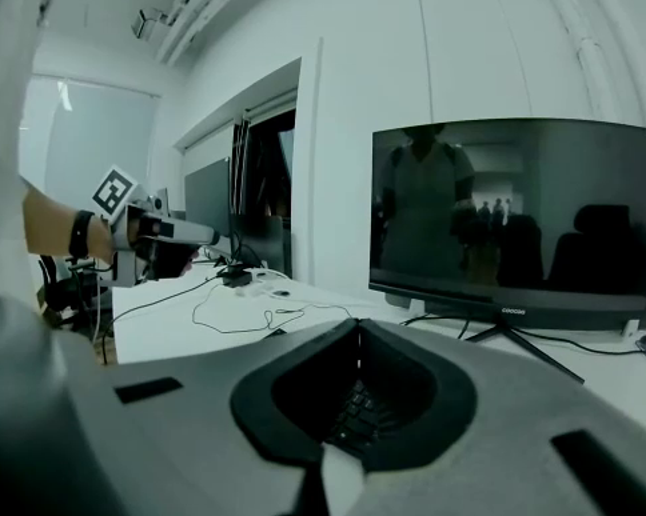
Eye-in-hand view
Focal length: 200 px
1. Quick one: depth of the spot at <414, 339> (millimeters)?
86 mm
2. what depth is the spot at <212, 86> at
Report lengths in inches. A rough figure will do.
51 in
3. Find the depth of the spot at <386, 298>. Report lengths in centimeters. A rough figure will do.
56 cm
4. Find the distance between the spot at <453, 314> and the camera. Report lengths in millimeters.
455 mm
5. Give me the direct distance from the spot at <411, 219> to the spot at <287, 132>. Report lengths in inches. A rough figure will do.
45 in
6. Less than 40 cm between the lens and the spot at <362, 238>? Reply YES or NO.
NO
